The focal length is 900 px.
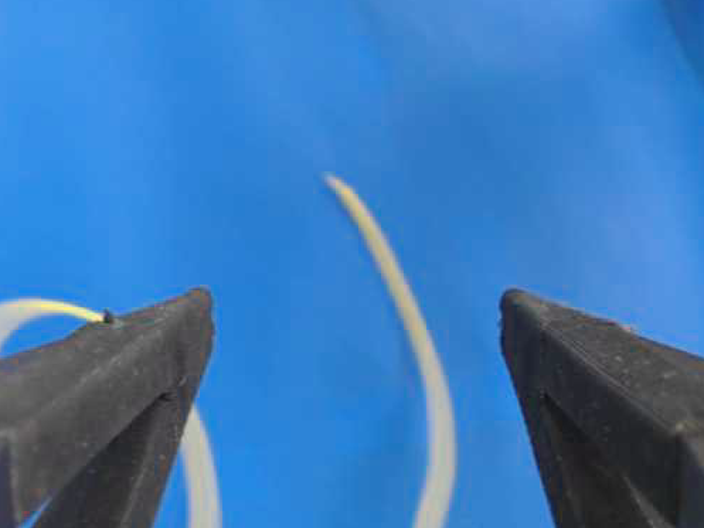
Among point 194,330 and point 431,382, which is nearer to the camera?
point 194,330

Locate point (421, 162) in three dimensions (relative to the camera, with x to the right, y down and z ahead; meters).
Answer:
(0.025, -0.037, 0.332)

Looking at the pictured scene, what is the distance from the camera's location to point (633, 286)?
0.338 meters

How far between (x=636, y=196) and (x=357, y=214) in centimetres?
10.9

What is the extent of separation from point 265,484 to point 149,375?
191 millimetres

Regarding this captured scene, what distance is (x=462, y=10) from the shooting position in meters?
0.347

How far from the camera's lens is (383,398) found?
1.027 feet

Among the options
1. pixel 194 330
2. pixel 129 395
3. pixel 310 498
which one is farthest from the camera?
pixel 310 498

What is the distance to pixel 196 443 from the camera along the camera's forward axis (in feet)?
0.978

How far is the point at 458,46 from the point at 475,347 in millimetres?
115

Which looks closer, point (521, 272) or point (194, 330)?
point (194, 330)

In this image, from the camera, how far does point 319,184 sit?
0.325m

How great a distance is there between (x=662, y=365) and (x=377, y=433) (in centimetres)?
21.4

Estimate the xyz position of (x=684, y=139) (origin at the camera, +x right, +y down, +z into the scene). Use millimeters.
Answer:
(130, -49, 354)

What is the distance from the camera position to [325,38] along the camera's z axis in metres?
0.333

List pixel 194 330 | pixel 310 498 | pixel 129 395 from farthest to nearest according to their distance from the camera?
1. pixel 310 498
2. pixel 194 330
3. pixel 129 395

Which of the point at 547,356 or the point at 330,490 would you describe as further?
the point at 330,490

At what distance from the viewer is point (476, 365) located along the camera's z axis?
320 mm

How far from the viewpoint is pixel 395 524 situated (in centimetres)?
30.3

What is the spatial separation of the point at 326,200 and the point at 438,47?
0.074 metres

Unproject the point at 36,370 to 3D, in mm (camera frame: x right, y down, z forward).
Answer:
(-35, 12, 99)

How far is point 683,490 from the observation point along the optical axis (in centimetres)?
8.1
